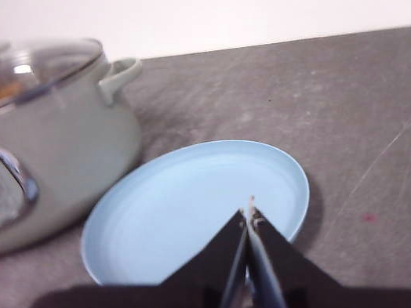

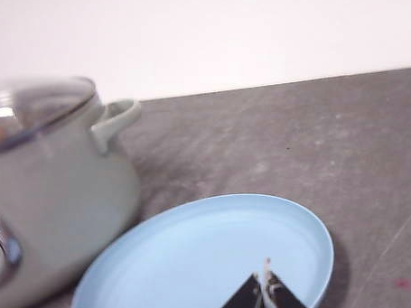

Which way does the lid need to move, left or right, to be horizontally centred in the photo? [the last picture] Right
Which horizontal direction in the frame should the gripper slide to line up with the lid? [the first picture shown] Left
